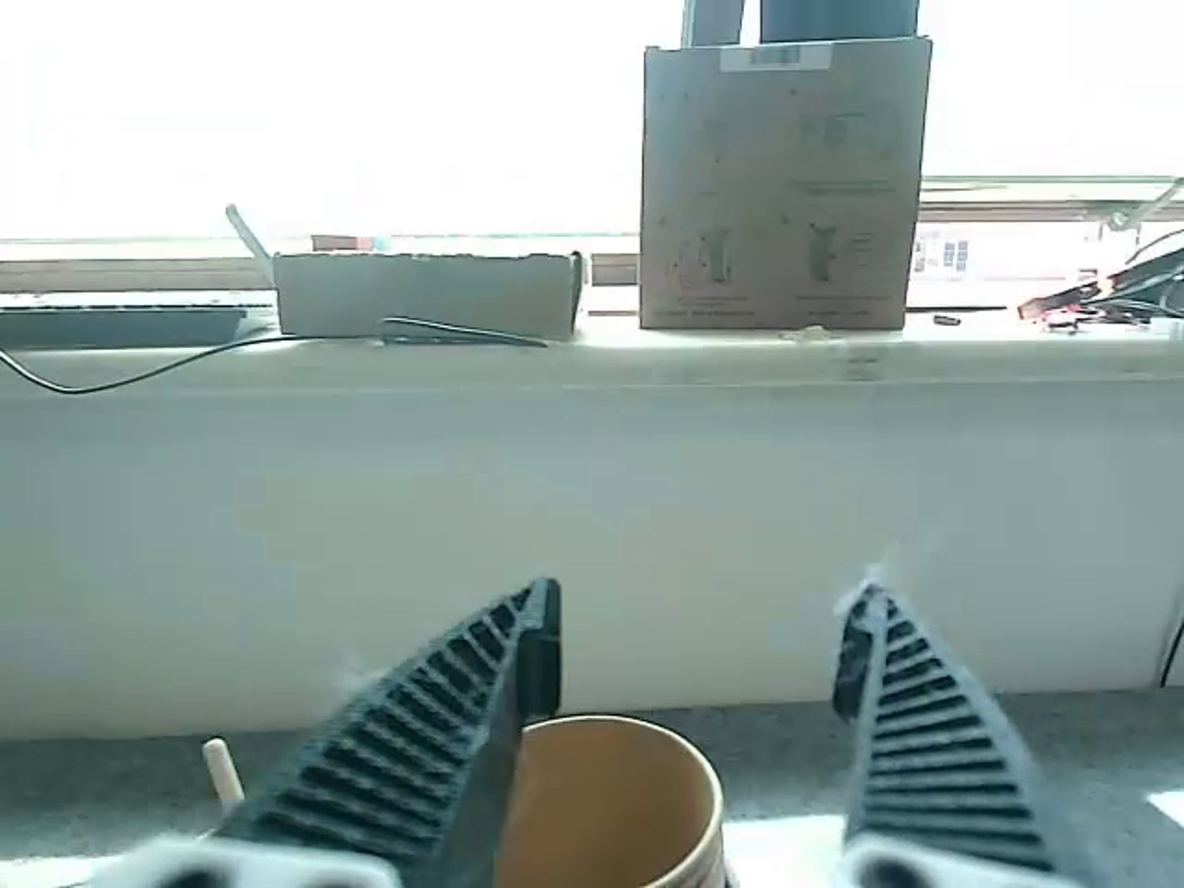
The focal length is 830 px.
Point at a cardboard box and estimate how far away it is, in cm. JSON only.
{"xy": [785, 180], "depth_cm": 56.2}
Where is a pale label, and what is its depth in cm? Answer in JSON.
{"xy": [774, 60], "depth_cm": 54.2}
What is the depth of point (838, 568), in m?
0.594
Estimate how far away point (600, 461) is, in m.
0.562
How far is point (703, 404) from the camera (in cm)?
55.4
